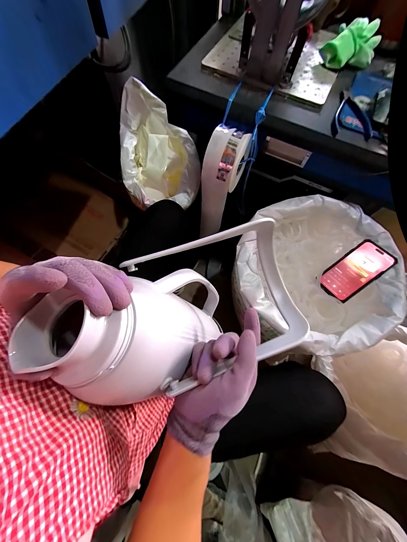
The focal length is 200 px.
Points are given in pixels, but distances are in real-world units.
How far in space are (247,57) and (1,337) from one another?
25.17 inches

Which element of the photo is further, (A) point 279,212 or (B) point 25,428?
(A) point 279,212

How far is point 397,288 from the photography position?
1.375 feet

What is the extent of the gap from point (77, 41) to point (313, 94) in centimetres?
48.0

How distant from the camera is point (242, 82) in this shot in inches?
17.21

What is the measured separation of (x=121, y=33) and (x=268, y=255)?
0.841 m

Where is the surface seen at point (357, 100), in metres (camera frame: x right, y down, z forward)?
(0.333, -0.369, 0.425)

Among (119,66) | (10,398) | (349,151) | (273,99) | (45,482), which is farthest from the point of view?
(119,66)

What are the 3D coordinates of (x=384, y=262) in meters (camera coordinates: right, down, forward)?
(0.415, -0.019, 0.450)

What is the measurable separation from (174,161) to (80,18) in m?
0.358

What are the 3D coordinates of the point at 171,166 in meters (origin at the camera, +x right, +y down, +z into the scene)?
(-0.110, -0.365, 0.681)

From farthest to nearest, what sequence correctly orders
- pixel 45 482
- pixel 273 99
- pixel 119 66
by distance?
pixel 119 66 → pixel 273 99 → pixel 45 482

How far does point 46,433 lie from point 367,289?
59.7 cm

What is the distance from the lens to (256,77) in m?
0.437

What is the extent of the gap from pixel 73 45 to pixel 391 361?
44.36 inches

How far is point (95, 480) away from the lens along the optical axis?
18.6 centimetres

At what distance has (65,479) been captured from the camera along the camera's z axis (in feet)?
0.539

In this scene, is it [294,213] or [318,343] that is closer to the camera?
[318,343]

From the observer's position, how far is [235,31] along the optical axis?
481mm

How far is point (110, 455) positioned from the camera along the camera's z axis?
0.216 metres

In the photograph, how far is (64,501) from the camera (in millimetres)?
158

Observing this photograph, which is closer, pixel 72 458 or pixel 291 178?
pixel 72 458

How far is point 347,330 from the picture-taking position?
41.6 cm
